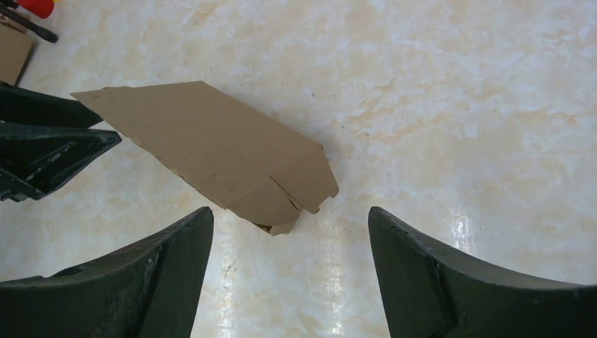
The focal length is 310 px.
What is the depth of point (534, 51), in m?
0.309
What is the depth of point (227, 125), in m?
0.284
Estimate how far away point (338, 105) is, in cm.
36.0
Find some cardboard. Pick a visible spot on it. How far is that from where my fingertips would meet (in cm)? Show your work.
Where the fingertips would meet: at (290, 213), depth ~ 14.9 cm
Cardboard: at (255, 167), depth ~ 23.9 cm
Ahead = object depth - fingertip depth = 23.9 - 14.9 = 9.0 cm
Right of the fingertips ~ -3.0 cm
Down from the fingertips ~ -2.3 cm
Total distance = sqrt(ahead**2 + right**2 + down**2) = sqrt(9.0**2 + (-3.0)**2 + (-2.3)**2) = 9.8 cm
